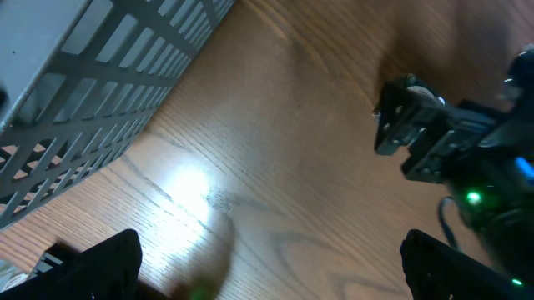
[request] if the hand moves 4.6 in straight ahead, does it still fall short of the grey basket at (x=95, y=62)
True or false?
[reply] false
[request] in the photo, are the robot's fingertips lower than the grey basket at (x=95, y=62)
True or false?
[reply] true
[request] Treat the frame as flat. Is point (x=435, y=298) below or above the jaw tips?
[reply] below
